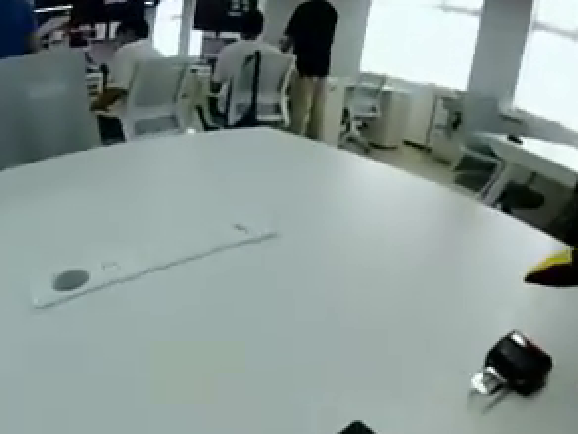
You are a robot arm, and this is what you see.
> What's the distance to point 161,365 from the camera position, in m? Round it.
0.28 m
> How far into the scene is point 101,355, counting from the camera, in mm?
289 mm
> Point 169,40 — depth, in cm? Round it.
582 cm
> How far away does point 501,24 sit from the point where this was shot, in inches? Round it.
143 in
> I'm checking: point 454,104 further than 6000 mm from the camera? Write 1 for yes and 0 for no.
0
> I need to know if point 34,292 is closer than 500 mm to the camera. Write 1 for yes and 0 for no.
1
